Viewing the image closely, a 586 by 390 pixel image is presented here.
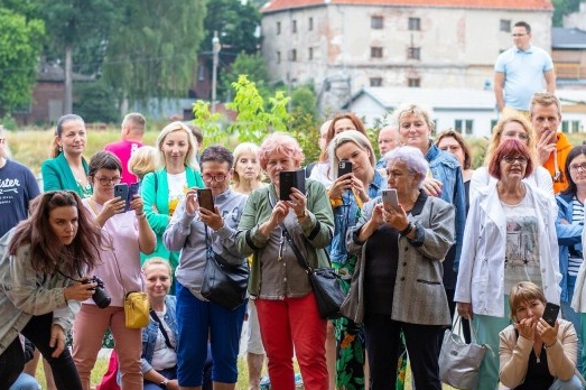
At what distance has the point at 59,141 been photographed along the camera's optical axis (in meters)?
9.13

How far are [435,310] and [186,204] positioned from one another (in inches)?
62.6

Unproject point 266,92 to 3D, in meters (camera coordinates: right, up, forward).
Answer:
(-1.51, 5.75, 76.19)

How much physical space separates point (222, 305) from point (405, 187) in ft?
4.09

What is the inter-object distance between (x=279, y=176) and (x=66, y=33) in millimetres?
66587

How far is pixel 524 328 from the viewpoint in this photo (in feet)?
23.2

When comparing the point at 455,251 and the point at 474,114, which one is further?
the point at 474,114

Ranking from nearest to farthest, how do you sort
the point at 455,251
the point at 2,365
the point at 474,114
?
the point at 2,365 < the point at 455,251 < the point at 474,114

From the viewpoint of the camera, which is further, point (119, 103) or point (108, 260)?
point (119, 103)

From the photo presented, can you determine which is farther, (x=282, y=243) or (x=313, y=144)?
(x=313, y=144)

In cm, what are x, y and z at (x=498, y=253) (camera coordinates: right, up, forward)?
(114, -33, 752)

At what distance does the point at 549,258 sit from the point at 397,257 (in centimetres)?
90

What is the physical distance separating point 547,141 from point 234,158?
209 cm

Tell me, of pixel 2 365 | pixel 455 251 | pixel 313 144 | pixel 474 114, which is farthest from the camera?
pixel 474 114

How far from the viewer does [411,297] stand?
23.6 feet

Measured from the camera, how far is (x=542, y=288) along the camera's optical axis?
746 cm

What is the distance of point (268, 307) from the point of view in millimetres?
7462

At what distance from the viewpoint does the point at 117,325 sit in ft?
25.4

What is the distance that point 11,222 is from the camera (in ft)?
28.9

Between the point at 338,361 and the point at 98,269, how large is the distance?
1.47m

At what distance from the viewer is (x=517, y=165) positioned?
755cm

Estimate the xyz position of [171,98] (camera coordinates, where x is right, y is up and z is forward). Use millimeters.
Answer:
(-6341, 5081, 71295)

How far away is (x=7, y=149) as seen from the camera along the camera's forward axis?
9.06 metres
